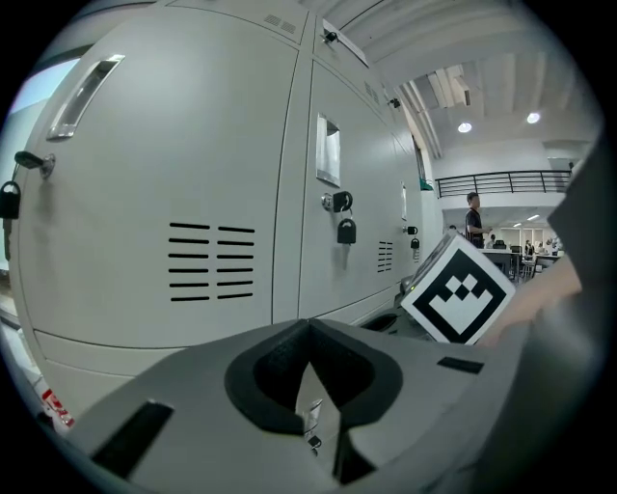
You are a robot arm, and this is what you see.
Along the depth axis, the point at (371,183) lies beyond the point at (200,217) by 5.7 in.
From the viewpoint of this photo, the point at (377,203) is 9.8 in away.
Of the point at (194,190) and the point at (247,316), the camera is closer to the point at (194,190).
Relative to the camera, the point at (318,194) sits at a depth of 6.4 in.
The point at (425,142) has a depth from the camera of 140.2 in.
